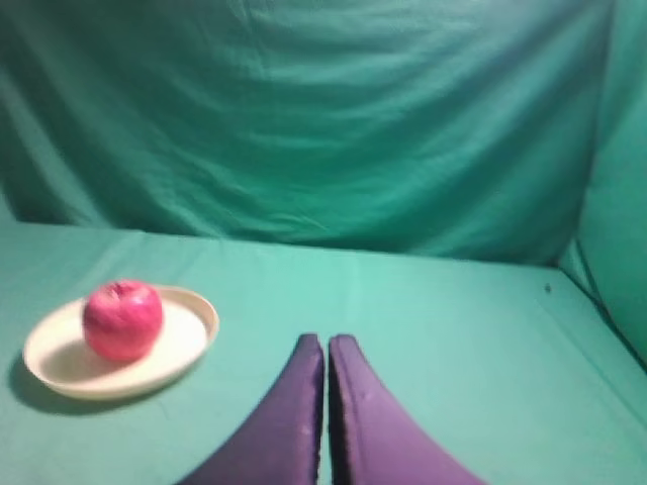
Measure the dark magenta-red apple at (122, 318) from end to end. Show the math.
Real span ≈ 8.1 cm
Endpoints: (122, 281), (122, 363)
Span in pixels = 363 − 281 = 82 px
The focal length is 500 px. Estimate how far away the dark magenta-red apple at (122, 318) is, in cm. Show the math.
Distance from the camera = focal length × real span / span in pixels = 500 × 8.1 / 82 = 49.4 cm
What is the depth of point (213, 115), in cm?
74.7
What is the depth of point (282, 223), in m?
0.800
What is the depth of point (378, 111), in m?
0.707
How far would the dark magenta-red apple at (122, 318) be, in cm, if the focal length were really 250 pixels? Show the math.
Distance from the camera = focal length × real span / span in pixels = 250 × 8.1 / 82 = 24.7 cm
